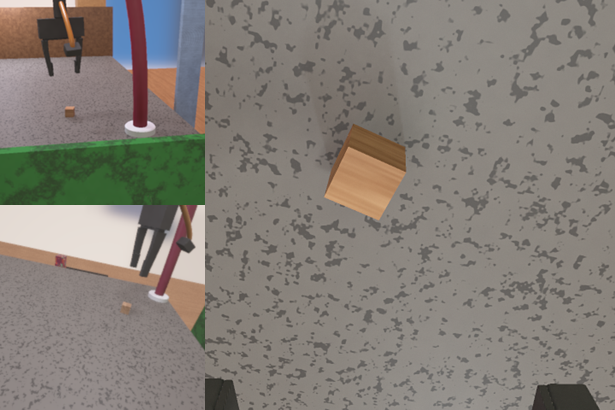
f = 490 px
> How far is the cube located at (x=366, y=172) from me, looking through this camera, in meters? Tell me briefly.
Depth: 0.221 m.
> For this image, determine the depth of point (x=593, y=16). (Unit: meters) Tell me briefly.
I'd estimate 0.219 m.
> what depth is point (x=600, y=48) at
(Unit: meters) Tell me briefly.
0.226 m.
